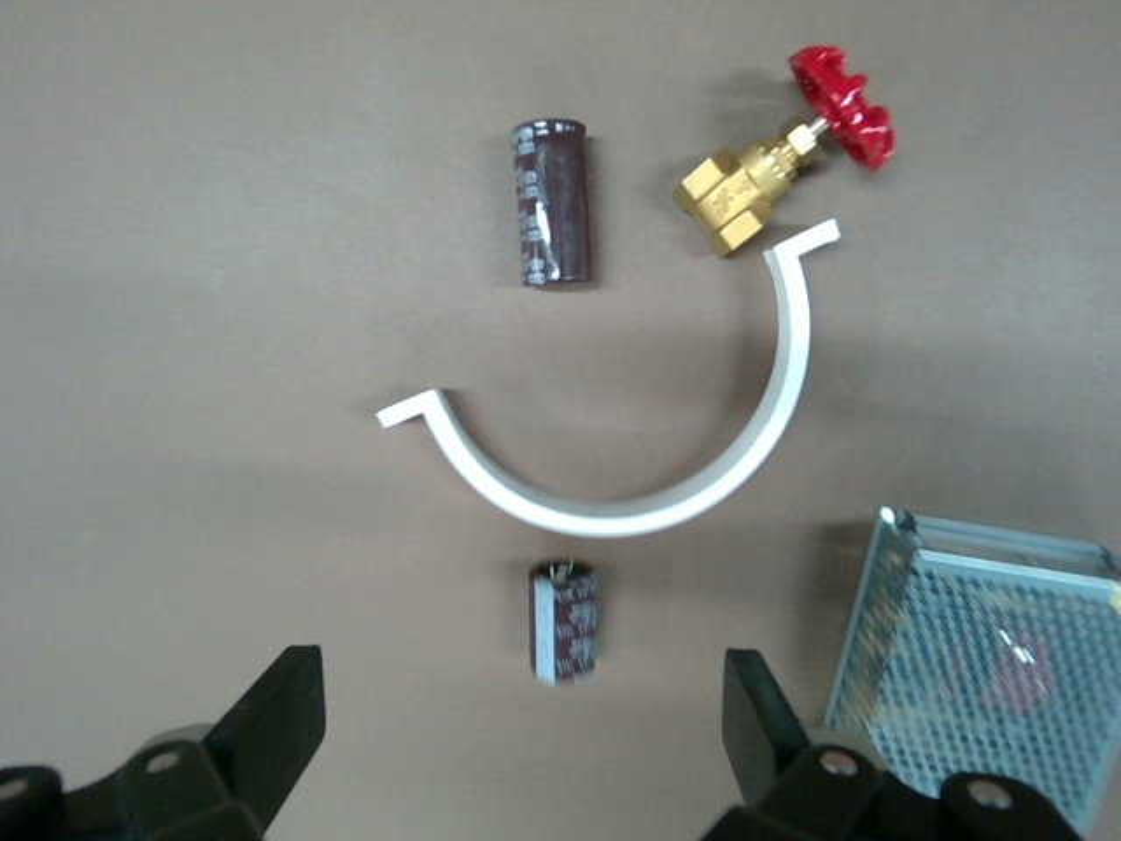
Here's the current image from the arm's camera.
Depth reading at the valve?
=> Depth: 25.9 cm.
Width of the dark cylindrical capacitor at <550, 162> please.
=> My estimate is 2.7 cm.
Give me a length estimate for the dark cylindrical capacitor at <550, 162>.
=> Maybe 6.1 cm.
